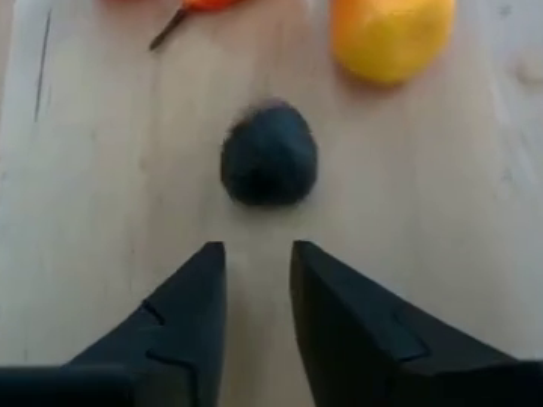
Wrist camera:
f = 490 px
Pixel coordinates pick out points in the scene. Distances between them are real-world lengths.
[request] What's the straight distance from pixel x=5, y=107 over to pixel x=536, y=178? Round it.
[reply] Around 0.14 m.
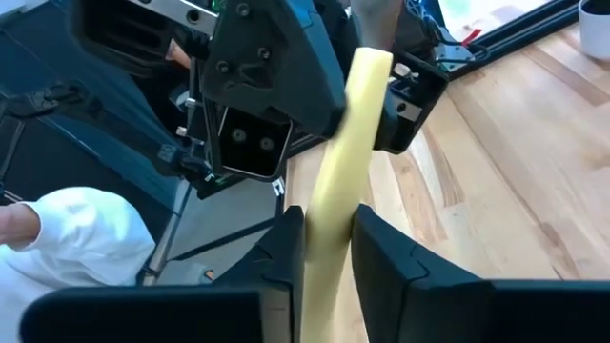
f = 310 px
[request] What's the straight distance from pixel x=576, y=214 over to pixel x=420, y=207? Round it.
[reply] Around 0.18 m.
